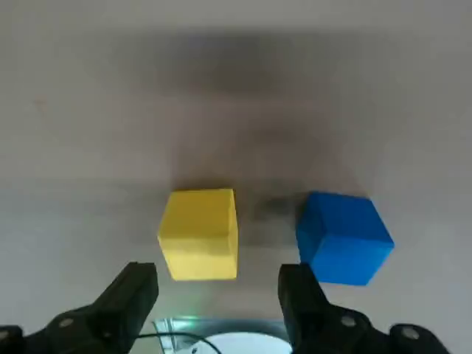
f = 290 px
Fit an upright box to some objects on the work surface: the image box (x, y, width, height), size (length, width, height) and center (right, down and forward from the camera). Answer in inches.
yellow cube: [158, 189, 80, 91], [1.9, 1.8, 2.0], [-0.9, 1.6, 8.4] in
blue cube: [296, 192, 99, 93], [1.9, 1.8, 2.0], [3.0, 1.7, 8.3] in

